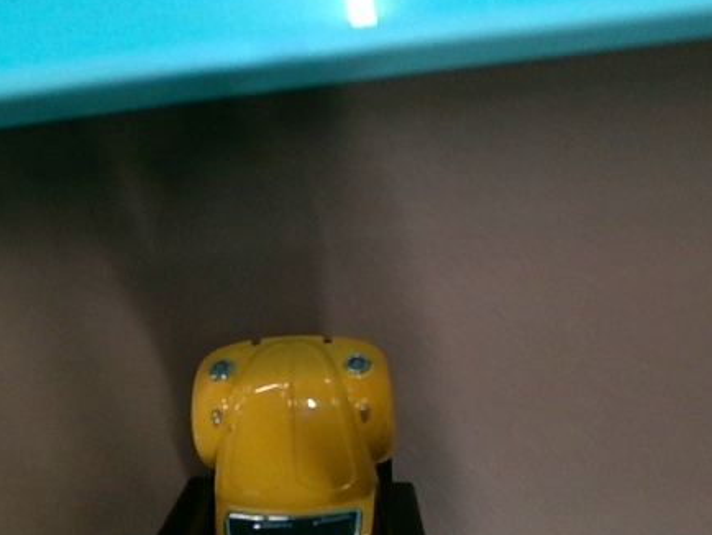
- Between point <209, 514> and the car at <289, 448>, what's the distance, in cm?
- Looks like 2.9cm.
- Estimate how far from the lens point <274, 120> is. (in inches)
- The depth is 7.6in.
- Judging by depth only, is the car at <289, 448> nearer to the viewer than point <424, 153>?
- Yes.
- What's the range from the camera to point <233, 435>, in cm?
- It's 13.8cm away.
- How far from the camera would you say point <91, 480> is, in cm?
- Roughly 20.6cm.
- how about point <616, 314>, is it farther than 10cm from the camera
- Yes.
